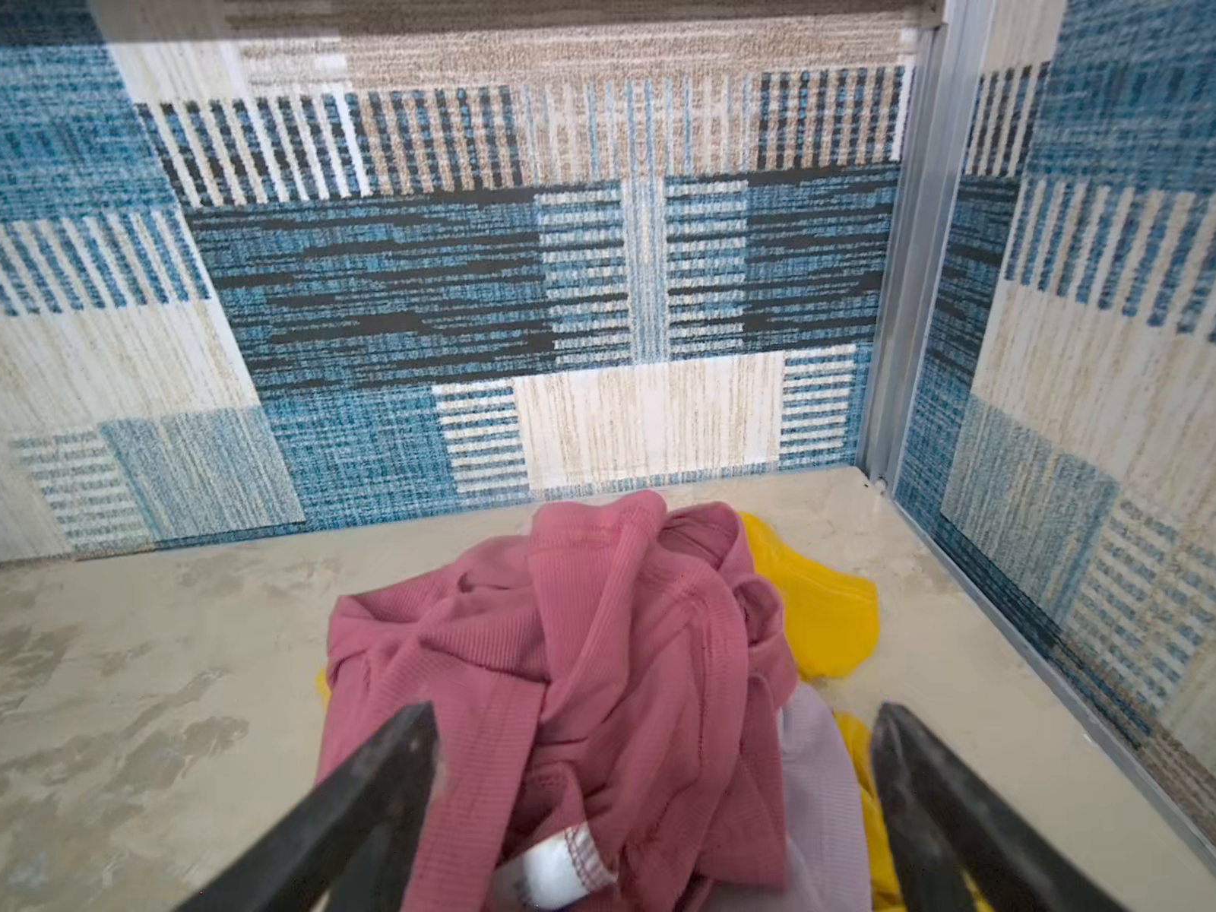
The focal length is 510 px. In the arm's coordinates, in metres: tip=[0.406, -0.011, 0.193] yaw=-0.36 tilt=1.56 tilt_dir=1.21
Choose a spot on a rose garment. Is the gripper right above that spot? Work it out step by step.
Rose garment: pixel (603, 631)
Spot straight below the gripper: below the picture
Error right in the picture ≈ -0.018 m
Error up in the picture ≈ 0.070 m
Picture right, in the arm's axes = (cos(yaw), sin(yaw)) = (cos(-0.36), sin(-0.36)) = (0.936, -0.352)
Picture up, in the arm's axes = (-sin(yaw), cos(yaw)) = (0.352, 0.936)
Move = error right · picture right + error up · picture up = -0.018 · (0.936, -0.352) + 0.070 · (0.352, 0.936) = (0.008, 0.072) m
New position = tip + move = (0.406, -0.011) + (0.008, 0.072) = (0.414, 0.061) m
Length of the move = √(0.008² + 0.072²) = 0.072 m
Lined up (within 0.02 m)? 0.072 ≥ 0.02, so no
